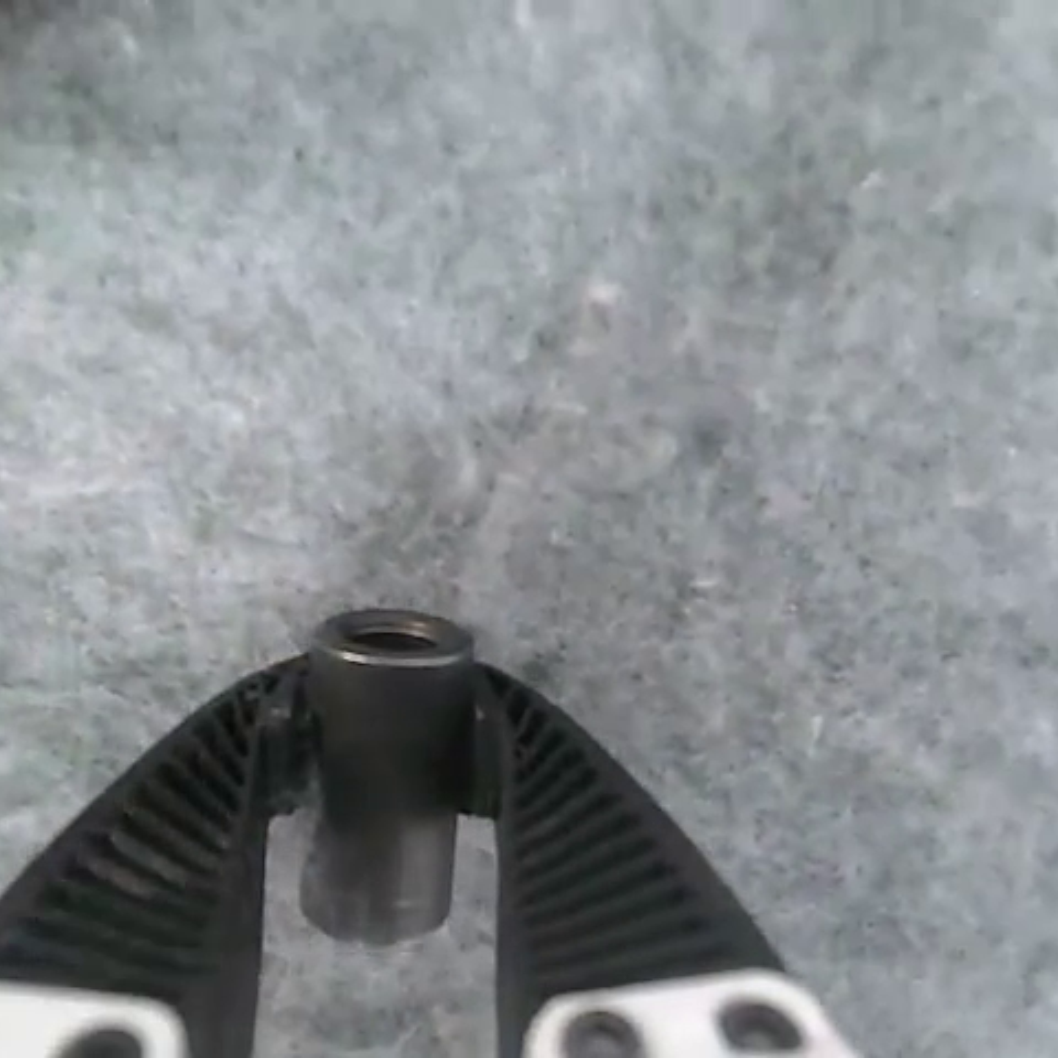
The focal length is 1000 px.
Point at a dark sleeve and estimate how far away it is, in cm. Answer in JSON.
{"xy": [384, 750], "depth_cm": 11.1}
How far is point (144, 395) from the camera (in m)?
0.127
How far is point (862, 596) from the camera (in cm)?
13.2
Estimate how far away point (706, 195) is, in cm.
12.5
